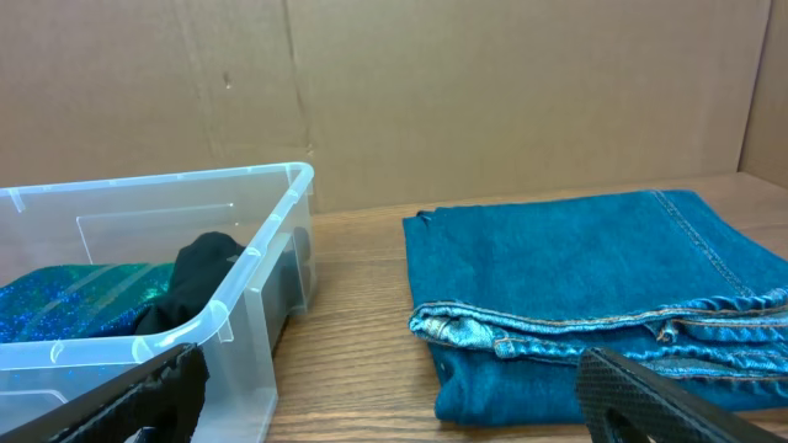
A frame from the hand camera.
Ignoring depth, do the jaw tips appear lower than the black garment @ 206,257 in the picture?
Yes.

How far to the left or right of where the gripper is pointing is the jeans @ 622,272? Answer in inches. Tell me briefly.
From here, 7.6 in to the right.

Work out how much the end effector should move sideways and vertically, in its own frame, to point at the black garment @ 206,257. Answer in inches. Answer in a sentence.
Move the gripper 7.2 in to the left and 4.9 in down.

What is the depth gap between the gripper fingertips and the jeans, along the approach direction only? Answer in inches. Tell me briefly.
Looks like 8.4 in.

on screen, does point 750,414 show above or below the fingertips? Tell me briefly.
Point 750,414 appears below the fingertips in the image.

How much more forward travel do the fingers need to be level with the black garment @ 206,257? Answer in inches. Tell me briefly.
Approx. 10.6 in.

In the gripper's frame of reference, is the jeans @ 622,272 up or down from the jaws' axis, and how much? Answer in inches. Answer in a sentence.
In the tool frame, the vertical correction needed to align with the jeans @ 622,272 is 4.2 in down.

